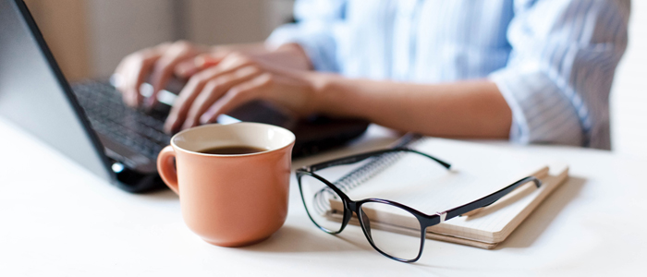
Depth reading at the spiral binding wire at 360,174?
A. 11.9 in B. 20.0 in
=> B
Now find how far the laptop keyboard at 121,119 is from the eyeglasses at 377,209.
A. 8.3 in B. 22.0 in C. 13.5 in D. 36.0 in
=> C
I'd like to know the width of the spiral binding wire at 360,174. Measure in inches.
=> 0.5 in.
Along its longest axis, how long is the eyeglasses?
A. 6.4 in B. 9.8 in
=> A
